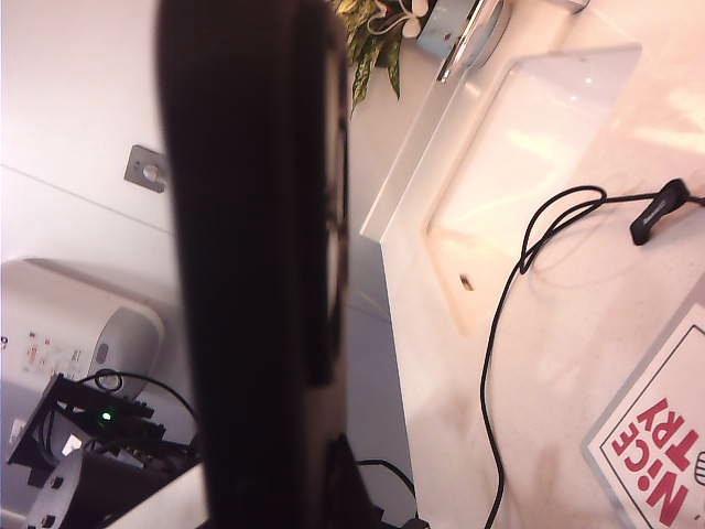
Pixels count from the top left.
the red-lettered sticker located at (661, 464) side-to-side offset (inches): right: 5.4
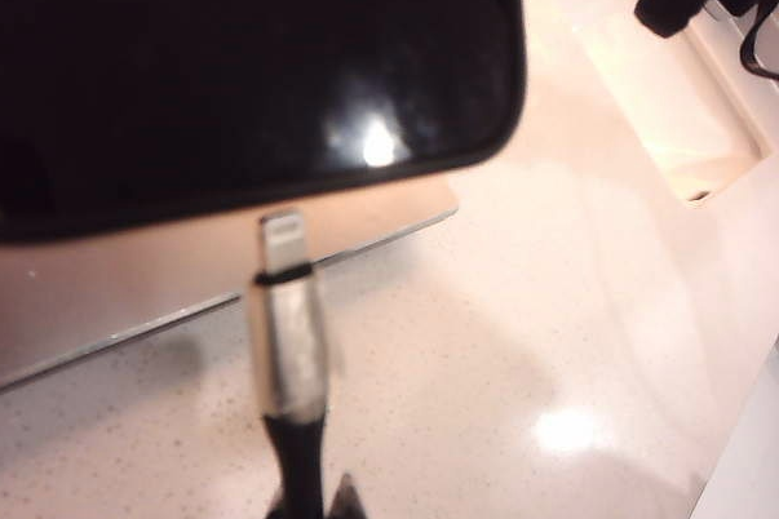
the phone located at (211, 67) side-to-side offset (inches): left: 0.3
